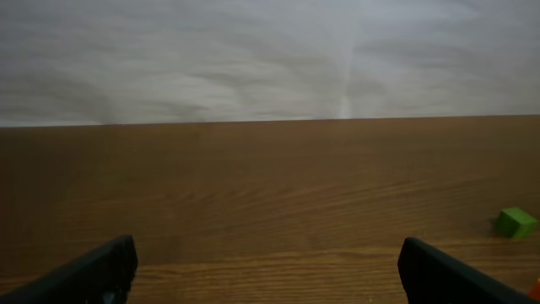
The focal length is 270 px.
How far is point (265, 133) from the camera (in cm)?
59.7
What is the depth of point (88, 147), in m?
0.533
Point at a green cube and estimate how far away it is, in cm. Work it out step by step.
Position in the image: (515, 221)
Opposite edges: (507, 238), (522, 210)
Size in pixels = √((522 - 507)² + (238 - 210)²) = 32 px
True size ≈ 4.0 cm
Distance from the camera = focal length · true size / size in pixels = 270 · 4.0 / 32 = 33.8 cm
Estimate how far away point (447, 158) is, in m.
0.513
